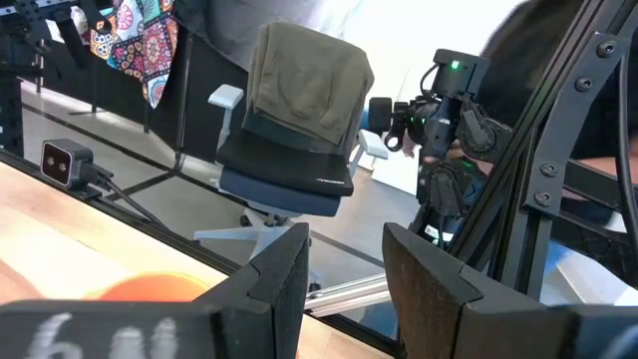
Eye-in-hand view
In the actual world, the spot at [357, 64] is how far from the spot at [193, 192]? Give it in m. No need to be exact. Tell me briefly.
About 1.4 metres.
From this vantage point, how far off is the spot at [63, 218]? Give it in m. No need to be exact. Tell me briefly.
About 0.3 metres.
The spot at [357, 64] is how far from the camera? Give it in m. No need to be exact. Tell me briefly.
1.4 metres from the camera.
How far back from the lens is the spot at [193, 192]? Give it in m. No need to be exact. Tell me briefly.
The camera is 2.1 metres from the spot at [193, 192].
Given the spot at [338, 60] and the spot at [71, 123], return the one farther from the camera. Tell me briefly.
It would be the spot at [71, 123].
